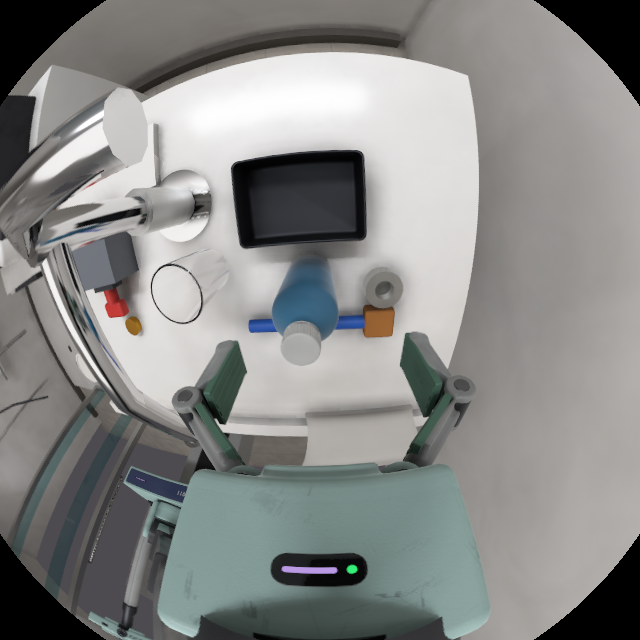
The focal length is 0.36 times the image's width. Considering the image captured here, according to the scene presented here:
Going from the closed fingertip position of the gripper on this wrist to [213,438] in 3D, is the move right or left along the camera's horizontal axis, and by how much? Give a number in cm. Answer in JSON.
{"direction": "left", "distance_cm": 4.0}

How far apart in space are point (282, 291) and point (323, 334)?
1.96 inches

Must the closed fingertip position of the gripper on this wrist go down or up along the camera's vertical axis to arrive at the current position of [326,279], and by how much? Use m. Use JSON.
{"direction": "up", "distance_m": 0.059}

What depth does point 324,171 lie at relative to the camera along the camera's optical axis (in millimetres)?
239

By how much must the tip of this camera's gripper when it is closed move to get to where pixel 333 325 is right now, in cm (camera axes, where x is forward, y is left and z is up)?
(6.4, -1.0, 1.5)

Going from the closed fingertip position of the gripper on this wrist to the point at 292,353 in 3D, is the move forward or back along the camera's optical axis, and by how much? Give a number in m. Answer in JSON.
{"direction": "forward", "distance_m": 0.024}

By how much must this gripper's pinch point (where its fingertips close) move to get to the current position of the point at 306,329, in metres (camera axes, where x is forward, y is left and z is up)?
(0.022, 0.010, 0.013)

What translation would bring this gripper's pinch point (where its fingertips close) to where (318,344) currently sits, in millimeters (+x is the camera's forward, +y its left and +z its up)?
(21, 2, 3)

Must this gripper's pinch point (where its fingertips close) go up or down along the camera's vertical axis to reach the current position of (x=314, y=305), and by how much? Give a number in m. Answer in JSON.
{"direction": "up", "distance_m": 0.031}

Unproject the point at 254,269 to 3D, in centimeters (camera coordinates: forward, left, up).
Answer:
(30.3, 8.9, 6.9)

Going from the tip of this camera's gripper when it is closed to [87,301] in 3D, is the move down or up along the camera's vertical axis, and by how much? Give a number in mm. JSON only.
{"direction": "up", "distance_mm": 34}

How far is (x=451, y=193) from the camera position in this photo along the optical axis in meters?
0.247

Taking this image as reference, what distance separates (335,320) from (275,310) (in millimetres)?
52

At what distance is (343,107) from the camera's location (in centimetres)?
19.9

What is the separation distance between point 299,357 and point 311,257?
0.498 ft

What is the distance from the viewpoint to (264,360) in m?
0.377

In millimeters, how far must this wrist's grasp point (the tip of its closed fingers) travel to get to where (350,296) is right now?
199

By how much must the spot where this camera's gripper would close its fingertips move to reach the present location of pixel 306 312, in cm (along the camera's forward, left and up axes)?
(4.3, 1.2, 2.5)

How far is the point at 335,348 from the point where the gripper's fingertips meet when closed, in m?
0.232

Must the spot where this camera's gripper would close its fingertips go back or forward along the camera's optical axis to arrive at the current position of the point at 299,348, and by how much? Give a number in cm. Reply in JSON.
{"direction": "forward", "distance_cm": 2.2}
